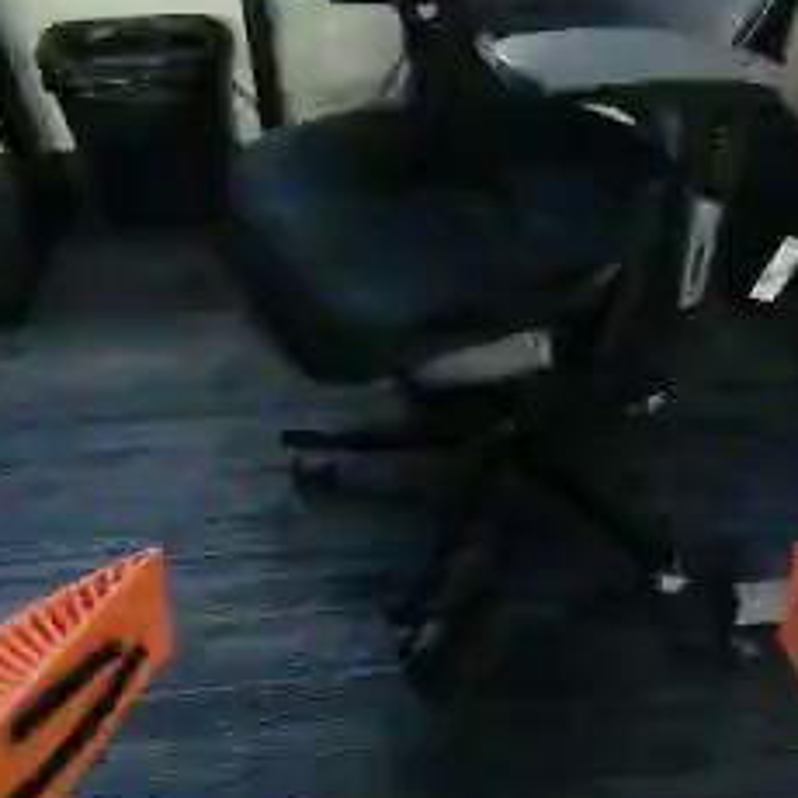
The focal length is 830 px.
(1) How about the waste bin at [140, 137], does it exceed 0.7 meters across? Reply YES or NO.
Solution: NO.
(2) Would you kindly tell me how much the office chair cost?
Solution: Sorry, the photo can't show that
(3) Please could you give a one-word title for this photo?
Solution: Office
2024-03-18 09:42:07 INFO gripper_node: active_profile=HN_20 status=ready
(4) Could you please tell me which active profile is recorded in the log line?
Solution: The active profile recorded in the log line is HN_20.
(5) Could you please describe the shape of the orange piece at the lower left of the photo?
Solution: Wedge-like, with a ridged edge
